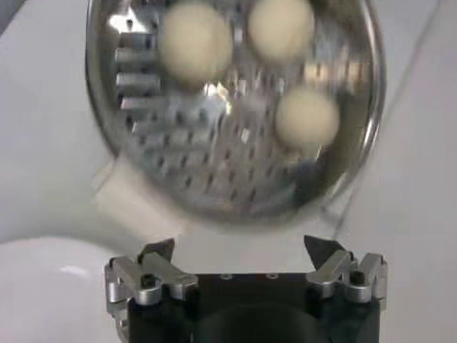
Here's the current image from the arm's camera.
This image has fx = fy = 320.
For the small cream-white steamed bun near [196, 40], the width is seven centimetres.
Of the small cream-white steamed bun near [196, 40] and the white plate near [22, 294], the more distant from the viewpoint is the white plate.
